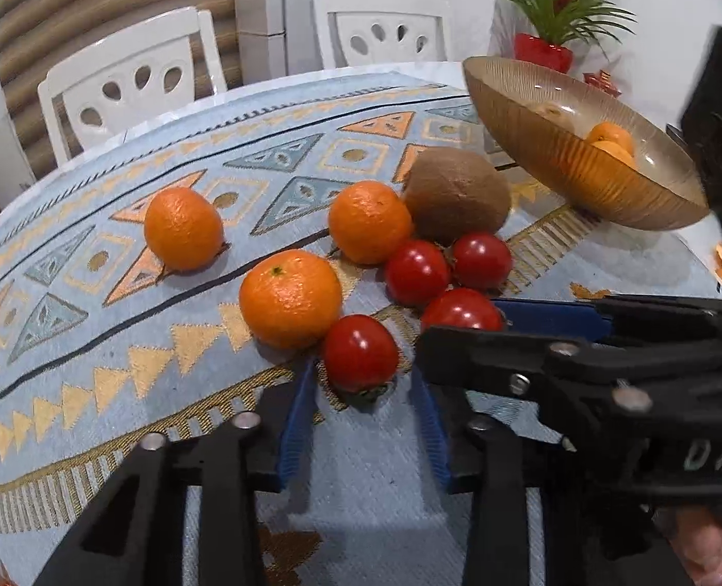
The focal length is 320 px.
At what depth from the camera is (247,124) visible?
25.4 centimetres

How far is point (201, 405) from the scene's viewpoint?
0.371ft

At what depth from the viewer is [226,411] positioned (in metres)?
0.113

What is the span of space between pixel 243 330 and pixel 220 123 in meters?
0.247

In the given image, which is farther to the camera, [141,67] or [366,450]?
[141,67]

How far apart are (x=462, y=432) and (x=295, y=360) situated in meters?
0.078

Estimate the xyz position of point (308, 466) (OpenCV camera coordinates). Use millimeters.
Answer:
(-19, 63, 103)

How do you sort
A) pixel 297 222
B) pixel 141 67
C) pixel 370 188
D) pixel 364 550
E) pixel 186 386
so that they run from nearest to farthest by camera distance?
pixel 364 550 → pixel 186 386 → pixel 370 188 → pixel 297 222 → pixel 141 67

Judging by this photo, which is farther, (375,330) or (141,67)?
(141,67)

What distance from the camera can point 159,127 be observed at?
30.2 centimetres

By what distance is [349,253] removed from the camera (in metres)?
0.149

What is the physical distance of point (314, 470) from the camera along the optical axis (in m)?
0.102

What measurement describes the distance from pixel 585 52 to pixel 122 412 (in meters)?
1.031

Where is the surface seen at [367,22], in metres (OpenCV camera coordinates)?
(0.012, -0.567, 0.493)

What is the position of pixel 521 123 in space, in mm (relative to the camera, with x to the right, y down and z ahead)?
(98, -103, 157)

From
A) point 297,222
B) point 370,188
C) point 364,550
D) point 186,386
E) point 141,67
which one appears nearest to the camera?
point 364,550

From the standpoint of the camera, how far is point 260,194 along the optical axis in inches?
7.62

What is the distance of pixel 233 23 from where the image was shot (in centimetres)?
103.6

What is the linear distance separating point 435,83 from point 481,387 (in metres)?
0.454

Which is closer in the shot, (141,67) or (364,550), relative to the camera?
(364,550)

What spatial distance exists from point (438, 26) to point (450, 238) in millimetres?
760

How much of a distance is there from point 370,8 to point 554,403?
2.445 feet

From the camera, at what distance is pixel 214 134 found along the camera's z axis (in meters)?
0.244
